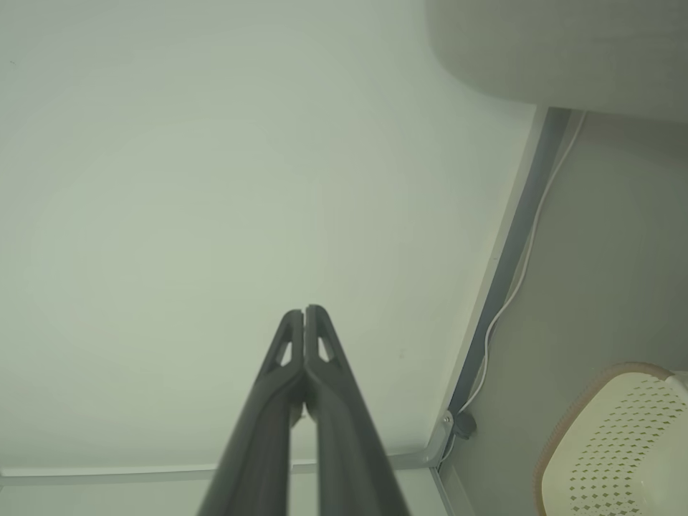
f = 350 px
**Question:** Is the separation between pixel 435,292 and the camera under 110 cm? (Y/N)
**Answer:** Y.

**Question:** Distance of pixel 633,102 from the lens (centimeters)?
**Answer:** 23.5

**Question:** quick q: pixel 36,269 farther from cam than pixel 99,359? (Y/N)
**Answer:** N.

